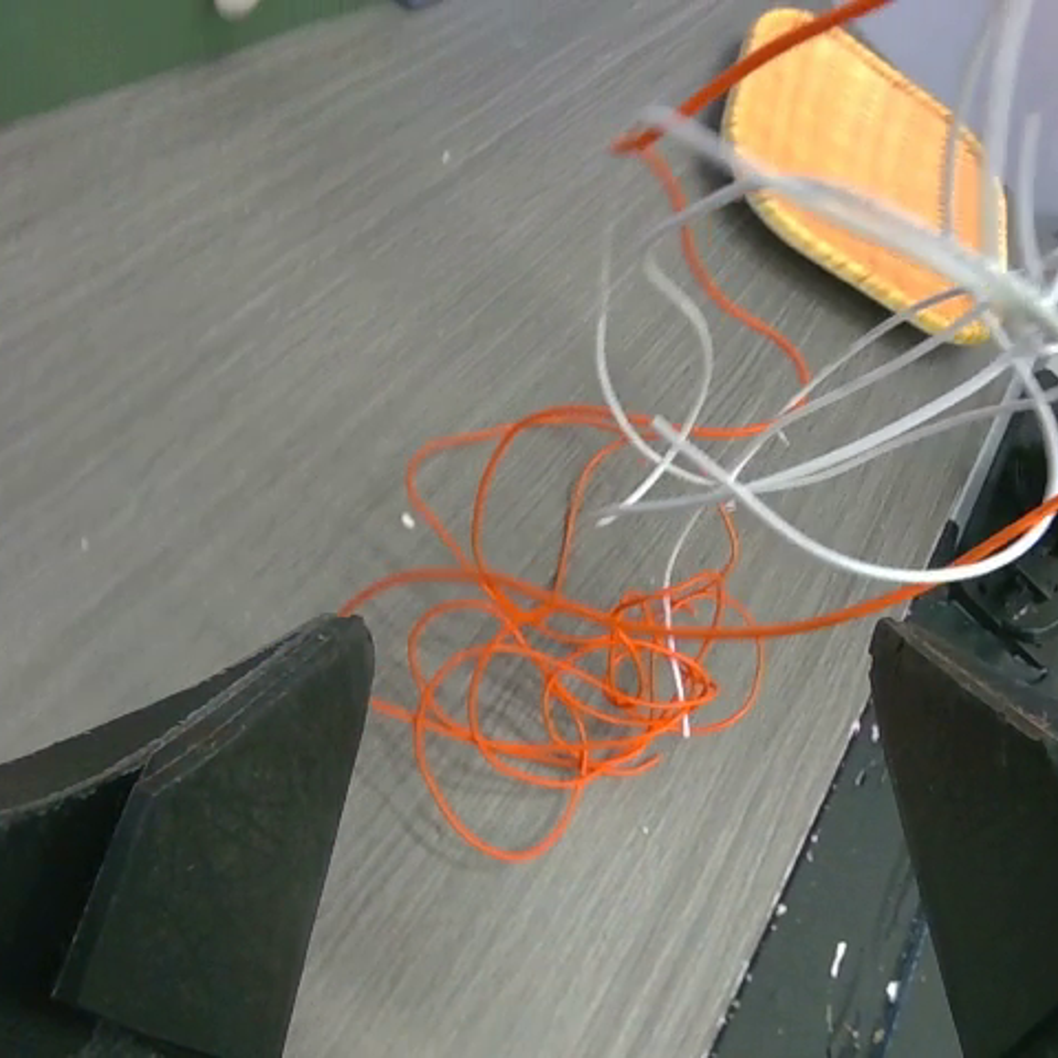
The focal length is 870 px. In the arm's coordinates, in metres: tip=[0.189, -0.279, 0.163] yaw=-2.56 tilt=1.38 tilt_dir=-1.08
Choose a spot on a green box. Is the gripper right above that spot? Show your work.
Green box: at (27, 56)
Going straight down, the gripper lands at: (407, 791)
Gap right in the picture ≈ -0.154 m
Gap up in the picture ≈ 0.205 m
Picture right, in the arm's axes = (cos(yaw), sin(yaw)) = (cos(-2.56), sin(-2.56)) = (-0.836, -0.549)
Picture up, in the arm's axes = (-sin(yaw), cos(yaw)) = (0.549, -0.836)
Move = gap right · picture right + gap up · picture up = -0.154 · (-0.836, -0.549) + 0.205 · (0.549, -0.836) = (0.241, -0.087) m
Goal = tip + move = (0.189, -0.279) + (0.241, -0.087) = (0.430, -0.366) m
Distance to move = √(0.241² + (-0.087)²) = 0.256 m
Lined up (within 0.02 m)? 0.256 ≥ 0.02, so no
